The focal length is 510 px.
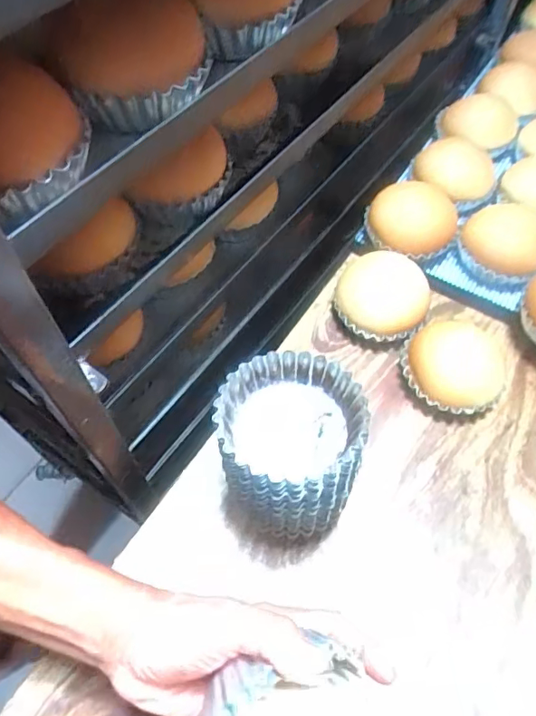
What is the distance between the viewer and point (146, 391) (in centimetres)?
52.2

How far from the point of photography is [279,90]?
454 mm

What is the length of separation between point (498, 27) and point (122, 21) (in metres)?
0.708

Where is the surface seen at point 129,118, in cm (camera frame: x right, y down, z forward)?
(-8.3, -14.5, 30.9)

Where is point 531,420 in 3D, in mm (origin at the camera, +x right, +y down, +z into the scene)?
(255, 60, 495)

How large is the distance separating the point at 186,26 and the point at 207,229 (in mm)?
151

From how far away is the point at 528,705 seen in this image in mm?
380

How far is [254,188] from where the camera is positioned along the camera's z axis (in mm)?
443

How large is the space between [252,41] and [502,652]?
491 mm

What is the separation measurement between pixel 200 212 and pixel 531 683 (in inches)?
17.47

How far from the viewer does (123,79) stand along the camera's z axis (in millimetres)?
300

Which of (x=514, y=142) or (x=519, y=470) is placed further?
(x=514, y=142)

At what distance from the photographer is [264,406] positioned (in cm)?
42.9

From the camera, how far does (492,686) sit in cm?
38.7

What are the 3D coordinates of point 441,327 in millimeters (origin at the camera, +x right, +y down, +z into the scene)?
(168, -29, 496)

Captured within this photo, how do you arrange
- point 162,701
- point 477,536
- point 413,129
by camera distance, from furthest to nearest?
point 413,129 → point 477,536 → point 162,701

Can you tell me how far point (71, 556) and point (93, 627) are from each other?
4.0cm

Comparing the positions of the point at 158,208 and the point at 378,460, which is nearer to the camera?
the point at 158,208

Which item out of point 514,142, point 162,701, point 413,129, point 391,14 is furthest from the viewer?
point 413,129

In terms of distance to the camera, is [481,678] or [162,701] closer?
[162,701]

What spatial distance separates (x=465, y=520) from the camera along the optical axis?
446 mm

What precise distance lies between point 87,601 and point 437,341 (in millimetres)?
367

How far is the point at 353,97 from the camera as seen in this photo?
48.7 cm
